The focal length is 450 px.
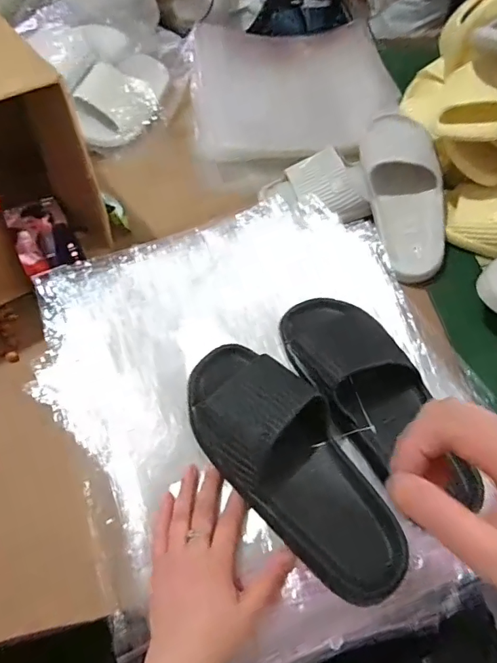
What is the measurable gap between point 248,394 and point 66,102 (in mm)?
352

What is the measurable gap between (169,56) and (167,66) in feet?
0.061

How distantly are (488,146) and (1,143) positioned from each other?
2.410 feet

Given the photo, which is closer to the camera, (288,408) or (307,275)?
(288,408)

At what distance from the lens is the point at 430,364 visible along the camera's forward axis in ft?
1.644

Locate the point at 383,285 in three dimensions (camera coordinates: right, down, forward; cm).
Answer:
(16.6, -5.7, 54.1)

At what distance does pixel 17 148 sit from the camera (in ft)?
2.441

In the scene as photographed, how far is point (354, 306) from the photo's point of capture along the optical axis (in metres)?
0.529

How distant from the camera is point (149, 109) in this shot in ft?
2.559

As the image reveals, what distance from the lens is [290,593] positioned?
408mm

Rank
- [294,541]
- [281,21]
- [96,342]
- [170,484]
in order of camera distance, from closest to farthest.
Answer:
1. [294,541]
2. [170,484]
3. [96,342]
4. [281,21]

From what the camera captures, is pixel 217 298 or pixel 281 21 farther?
pixel 281 21

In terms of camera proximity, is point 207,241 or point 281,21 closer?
point 207,241

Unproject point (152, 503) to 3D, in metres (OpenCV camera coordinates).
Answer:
(-0.092, 0.166, 0.451)

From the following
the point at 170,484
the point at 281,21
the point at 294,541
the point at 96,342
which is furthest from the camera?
the point at 281,21

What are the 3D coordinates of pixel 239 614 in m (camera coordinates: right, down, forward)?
(-0.006, 0.236, 0.389)

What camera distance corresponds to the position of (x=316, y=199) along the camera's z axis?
2.031 ft

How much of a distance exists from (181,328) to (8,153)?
46.9cm

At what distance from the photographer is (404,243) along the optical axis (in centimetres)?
60.1

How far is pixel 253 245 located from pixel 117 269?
17.1cm

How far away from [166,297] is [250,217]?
0.526ft

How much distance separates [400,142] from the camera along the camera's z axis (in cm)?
63.2

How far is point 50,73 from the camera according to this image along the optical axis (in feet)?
1.463
